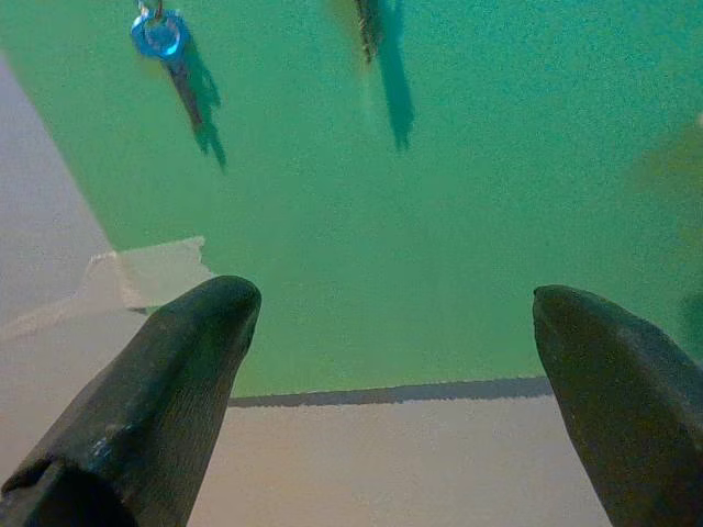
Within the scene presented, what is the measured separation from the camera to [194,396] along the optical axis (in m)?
0.070

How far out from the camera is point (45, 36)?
22.6 centimetres

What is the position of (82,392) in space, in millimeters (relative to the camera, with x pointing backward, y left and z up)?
(-61, 38, -18)

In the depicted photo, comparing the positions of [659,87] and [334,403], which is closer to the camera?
[659,87]

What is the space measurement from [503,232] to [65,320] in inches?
12.79

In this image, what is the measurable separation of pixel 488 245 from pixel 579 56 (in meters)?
0.105

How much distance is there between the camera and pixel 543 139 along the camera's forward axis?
0.227 m

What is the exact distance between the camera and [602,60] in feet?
0.673

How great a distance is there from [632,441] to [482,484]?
39.4cm

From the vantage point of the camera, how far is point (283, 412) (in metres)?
0.382

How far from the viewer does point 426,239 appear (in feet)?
0.869

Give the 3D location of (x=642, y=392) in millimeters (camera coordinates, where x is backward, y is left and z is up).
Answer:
(-65, -42, -19)

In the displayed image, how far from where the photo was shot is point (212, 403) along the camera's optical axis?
0.080 meters

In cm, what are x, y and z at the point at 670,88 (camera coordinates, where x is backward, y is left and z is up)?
(-20.8, -14.7, 8.1)

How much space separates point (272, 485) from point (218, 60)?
394 mm

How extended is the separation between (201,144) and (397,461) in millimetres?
316

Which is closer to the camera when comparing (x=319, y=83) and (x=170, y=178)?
(x=319, y=83)

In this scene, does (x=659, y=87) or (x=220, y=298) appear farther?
(x=659, y=87)

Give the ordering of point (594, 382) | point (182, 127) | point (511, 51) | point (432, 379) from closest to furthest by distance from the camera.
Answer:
point (594, 382) < point (511, 51) < point (182, 127) < point (432, 379)

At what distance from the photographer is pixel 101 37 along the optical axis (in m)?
0.223

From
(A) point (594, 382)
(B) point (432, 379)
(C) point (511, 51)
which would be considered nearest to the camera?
(A) point (594, 382)

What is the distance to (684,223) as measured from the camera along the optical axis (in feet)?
0.791

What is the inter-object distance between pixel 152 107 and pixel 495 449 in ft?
1.187
